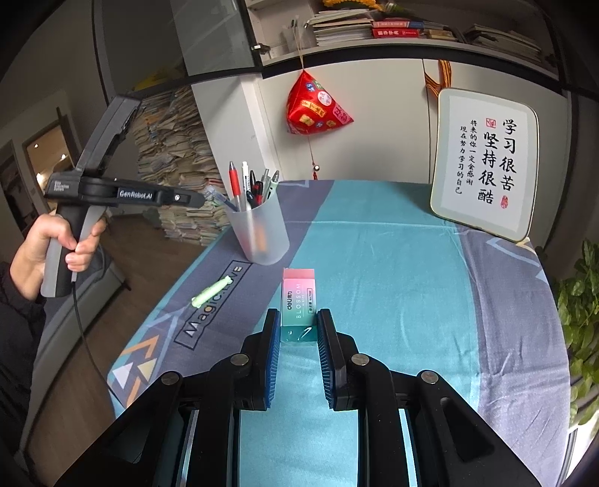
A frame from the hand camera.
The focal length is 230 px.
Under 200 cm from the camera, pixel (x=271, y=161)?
Yes

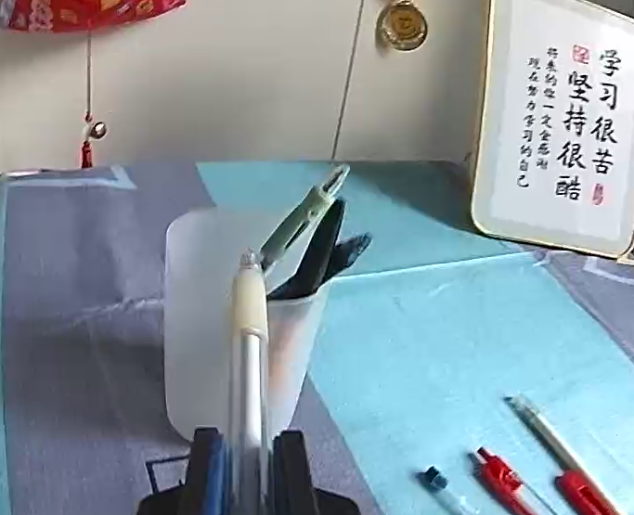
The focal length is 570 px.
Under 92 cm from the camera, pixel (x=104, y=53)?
Yes

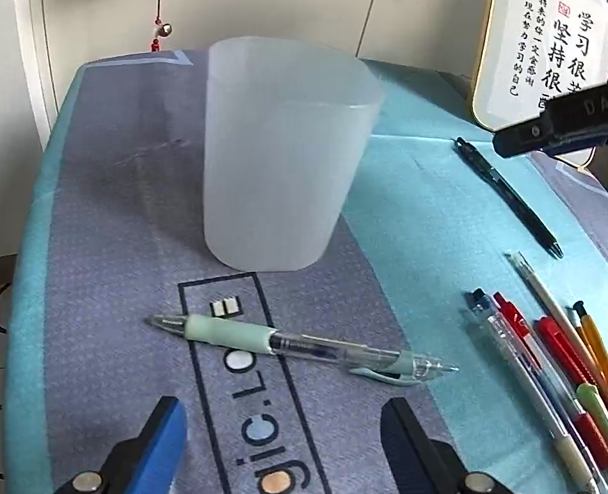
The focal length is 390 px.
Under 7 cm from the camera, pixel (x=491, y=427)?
No

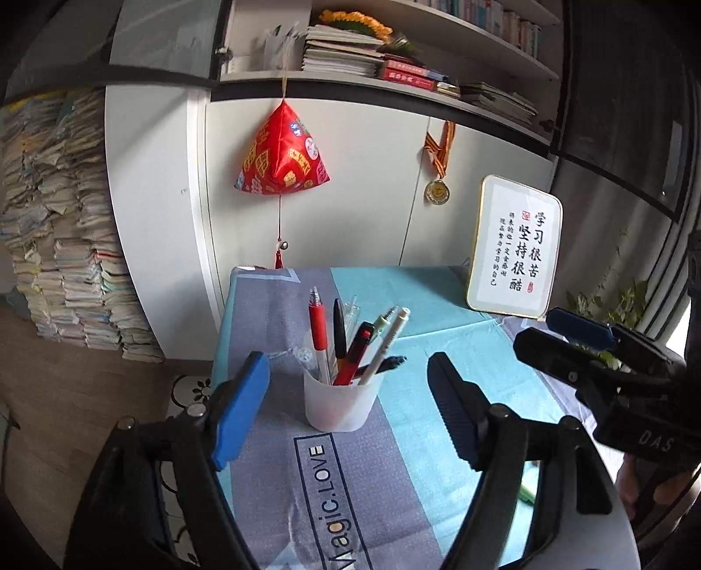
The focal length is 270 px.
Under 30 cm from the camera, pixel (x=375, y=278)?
No

